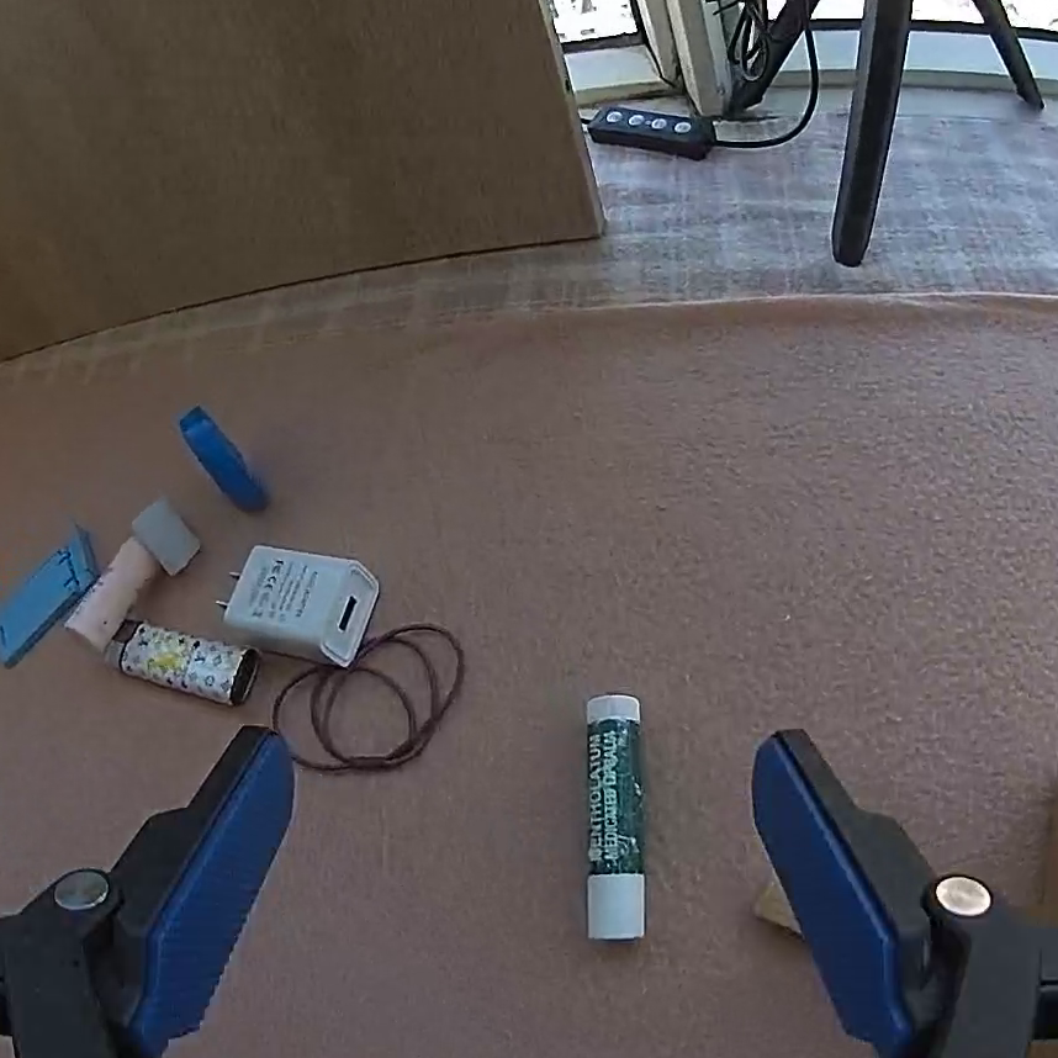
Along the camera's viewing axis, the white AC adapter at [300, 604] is 0.253 m out.
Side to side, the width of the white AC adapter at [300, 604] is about 0.036 m.
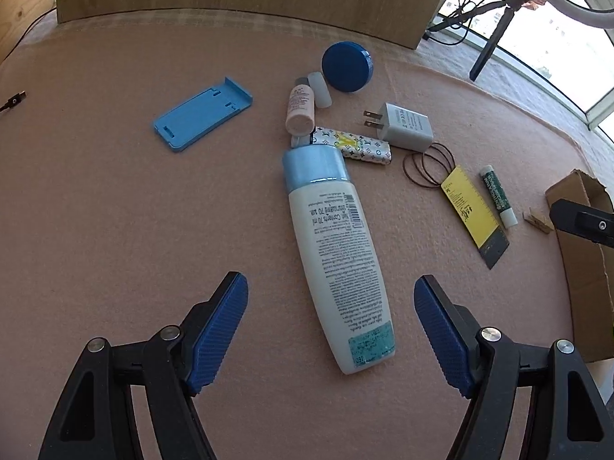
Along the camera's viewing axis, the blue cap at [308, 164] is 0.175 m out.
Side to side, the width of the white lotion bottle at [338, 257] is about 0.043 m.
